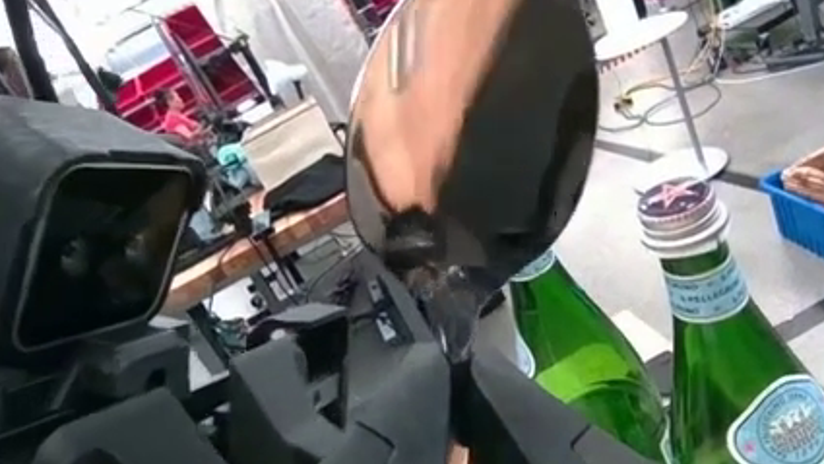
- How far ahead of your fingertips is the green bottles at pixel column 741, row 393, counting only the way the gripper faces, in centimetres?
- 12.6 cm.
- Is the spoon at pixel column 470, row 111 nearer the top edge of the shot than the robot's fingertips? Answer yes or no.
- Yes.
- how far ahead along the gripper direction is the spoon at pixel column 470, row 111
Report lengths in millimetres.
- 9 mm.
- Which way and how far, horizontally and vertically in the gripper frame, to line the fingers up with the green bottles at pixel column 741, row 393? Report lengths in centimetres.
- 13.1 cm to the right / 8.4 cm down.
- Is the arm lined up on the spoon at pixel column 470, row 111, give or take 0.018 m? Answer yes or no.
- No.
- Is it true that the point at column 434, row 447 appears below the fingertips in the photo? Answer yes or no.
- Yes.
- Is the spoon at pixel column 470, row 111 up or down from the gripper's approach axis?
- Up.
